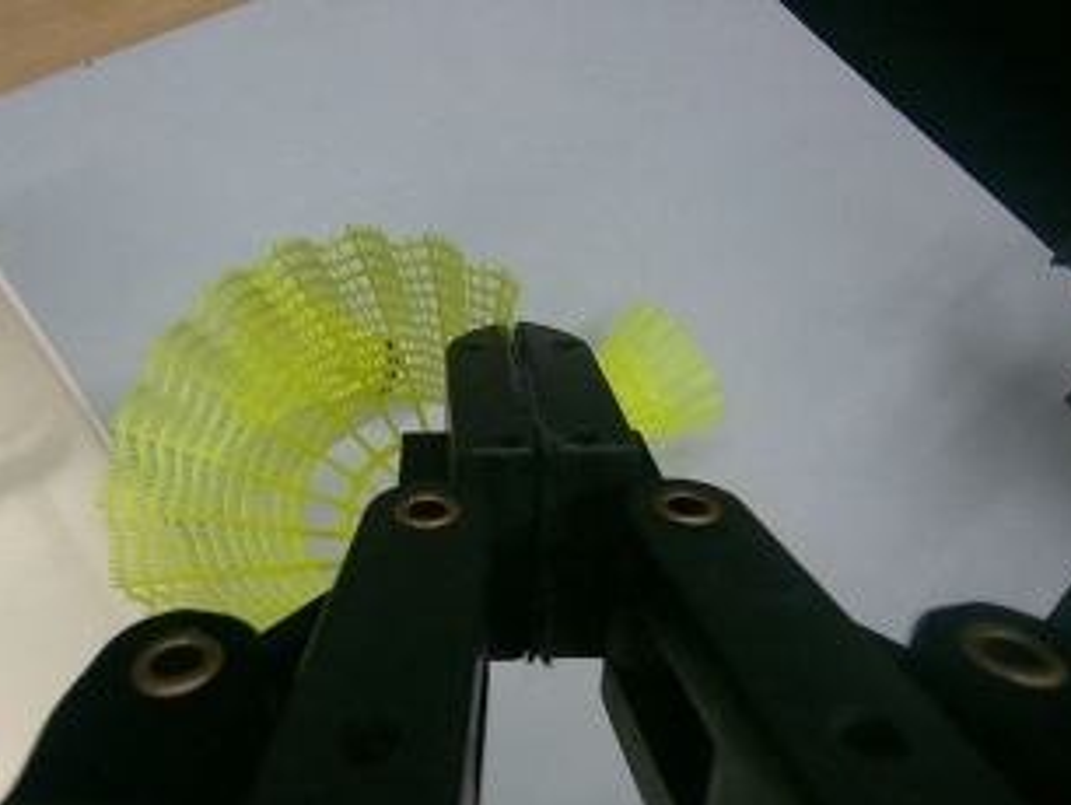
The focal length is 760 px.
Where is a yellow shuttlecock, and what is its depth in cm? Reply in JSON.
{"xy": [652, 358], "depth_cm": 31.3}
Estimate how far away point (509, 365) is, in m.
0.11
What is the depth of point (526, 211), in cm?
39.2
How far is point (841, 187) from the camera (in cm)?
44.6
